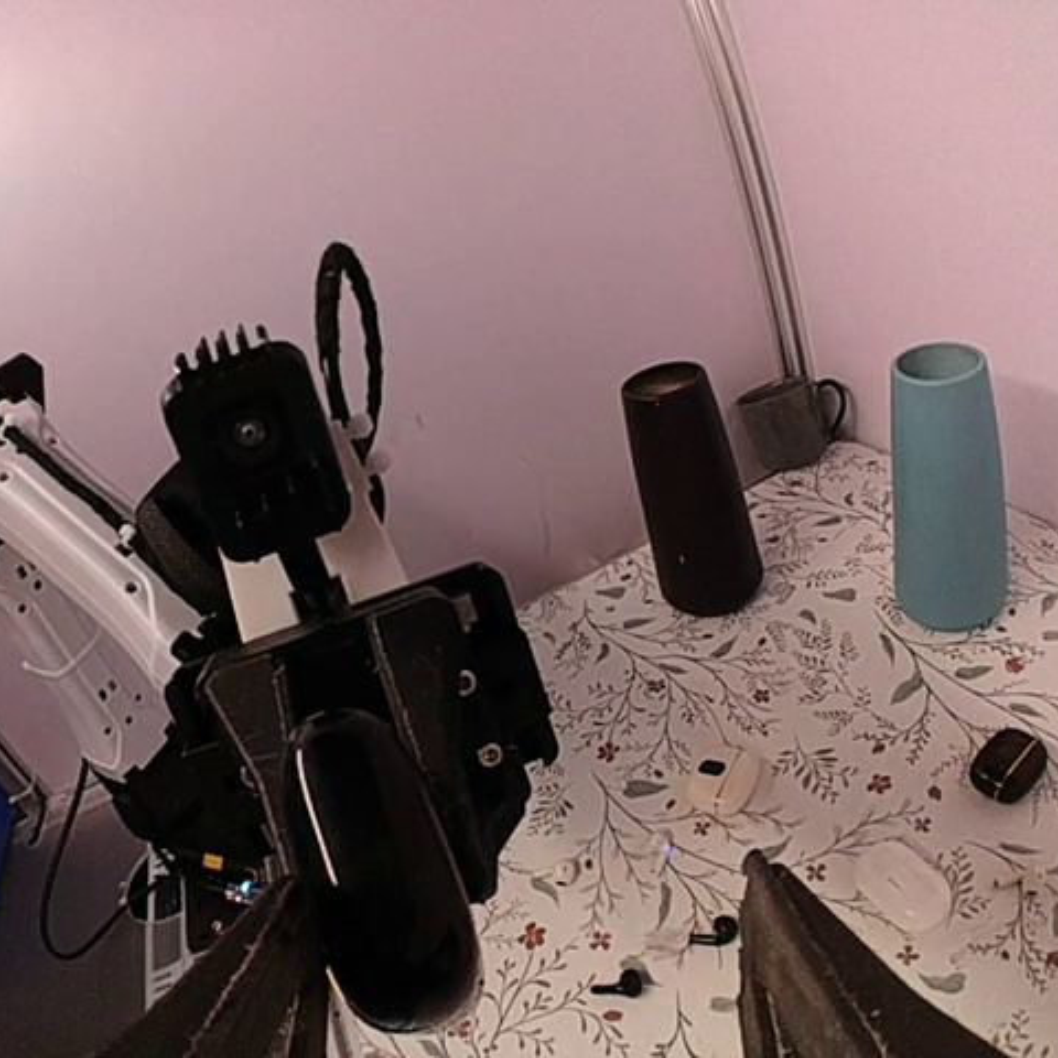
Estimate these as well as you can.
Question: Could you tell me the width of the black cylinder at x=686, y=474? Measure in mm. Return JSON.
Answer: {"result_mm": 81}

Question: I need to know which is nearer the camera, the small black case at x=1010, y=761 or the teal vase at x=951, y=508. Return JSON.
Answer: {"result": "small black case"}

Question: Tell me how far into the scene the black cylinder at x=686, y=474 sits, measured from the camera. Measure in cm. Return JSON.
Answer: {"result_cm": 59.3}

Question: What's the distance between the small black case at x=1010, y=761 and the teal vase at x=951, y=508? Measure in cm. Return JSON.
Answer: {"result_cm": 18.2}

